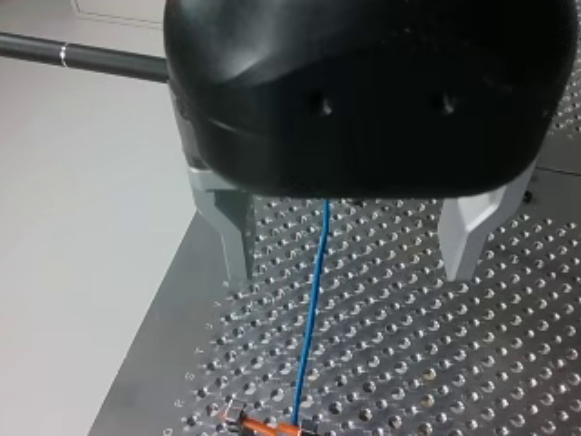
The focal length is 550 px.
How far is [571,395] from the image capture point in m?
0.374

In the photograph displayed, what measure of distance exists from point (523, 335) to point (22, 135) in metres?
1.675

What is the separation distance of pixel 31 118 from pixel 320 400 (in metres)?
1.679

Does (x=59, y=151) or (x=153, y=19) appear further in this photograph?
(x=153, y=19)

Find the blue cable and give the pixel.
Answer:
(313,307)

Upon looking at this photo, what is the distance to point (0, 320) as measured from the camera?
1.306 metres

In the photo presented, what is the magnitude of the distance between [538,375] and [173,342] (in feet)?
0.857

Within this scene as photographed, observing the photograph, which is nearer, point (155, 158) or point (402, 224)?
point (402, 224)

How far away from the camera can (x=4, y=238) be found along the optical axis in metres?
1.458

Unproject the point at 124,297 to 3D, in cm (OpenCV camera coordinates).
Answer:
(-40.9, 19.5, 137.2)

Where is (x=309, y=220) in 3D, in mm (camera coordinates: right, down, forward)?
(17, 2, 480)

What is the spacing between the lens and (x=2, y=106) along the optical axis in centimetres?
180.5

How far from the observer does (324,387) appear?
14.89 inches

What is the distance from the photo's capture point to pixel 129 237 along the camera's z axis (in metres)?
1.480

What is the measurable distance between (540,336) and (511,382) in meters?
0.048

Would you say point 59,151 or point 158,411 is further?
point 59,151

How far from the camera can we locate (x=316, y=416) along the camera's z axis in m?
0.364

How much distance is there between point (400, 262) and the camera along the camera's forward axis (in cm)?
45.0
